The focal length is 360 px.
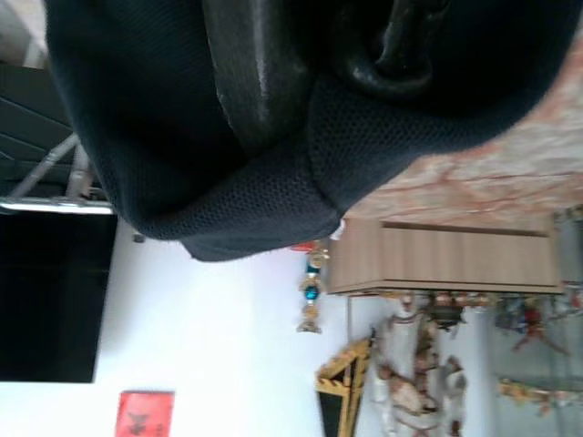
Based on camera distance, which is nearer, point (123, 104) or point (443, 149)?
point (443, 149)

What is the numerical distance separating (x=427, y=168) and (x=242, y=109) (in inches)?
22.30

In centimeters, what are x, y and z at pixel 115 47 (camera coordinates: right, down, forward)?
(-4.1, -4.1, 8.4)

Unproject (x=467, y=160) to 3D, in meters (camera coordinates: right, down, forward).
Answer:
(0.262, -0.095, 0.538)

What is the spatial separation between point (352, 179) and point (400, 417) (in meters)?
1.383

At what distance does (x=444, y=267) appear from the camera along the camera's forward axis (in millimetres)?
1033

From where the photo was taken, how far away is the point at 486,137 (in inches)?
2.48

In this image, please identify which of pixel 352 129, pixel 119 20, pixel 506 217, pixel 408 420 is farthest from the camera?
pixel 408 420

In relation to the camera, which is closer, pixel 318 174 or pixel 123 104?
pixel 318 174

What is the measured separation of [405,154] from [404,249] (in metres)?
1.013

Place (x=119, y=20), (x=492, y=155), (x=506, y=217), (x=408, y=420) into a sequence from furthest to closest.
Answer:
(x=408, y=420) → (x=506, y=217) → (x=492, y=155) → (x=119, y=20)

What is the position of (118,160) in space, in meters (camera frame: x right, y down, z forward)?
(-0.038, -0.014, 0.079)

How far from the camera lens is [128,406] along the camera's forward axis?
51.19 inches

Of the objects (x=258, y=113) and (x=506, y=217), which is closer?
(x=258, y=113)

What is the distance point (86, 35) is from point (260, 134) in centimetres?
5.2

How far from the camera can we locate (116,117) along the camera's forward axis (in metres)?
0.085

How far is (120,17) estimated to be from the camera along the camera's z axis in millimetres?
81

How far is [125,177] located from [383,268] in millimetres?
982

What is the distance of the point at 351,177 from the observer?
0.061m

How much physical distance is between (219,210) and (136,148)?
2.9cm

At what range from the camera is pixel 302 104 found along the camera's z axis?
61 millimetres

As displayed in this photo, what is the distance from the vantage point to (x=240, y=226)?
7.0 cm

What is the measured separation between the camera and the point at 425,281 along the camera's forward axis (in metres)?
1.017
